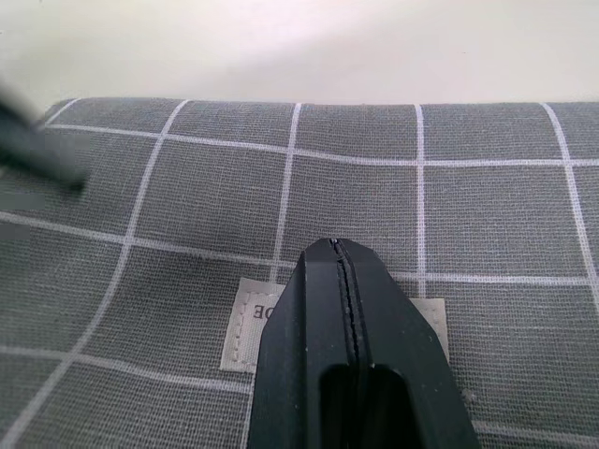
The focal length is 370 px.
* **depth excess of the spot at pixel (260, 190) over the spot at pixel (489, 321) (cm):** 2.0
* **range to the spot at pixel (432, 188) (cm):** 10.3
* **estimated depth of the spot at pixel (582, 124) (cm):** 10.7
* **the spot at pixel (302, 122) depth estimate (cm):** 11.7
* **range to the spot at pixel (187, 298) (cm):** 9.6
